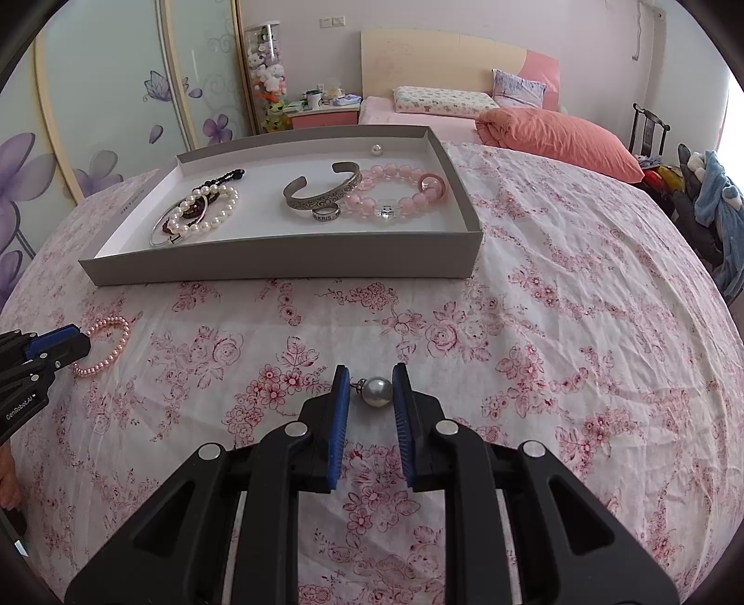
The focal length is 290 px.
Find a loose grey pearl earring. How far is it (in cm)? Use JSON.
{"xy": [375, 393], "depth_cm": 11.7}
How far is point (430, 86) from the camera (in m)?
1.55
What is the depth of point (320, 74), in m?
1.56
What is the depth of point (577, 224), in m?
0.21
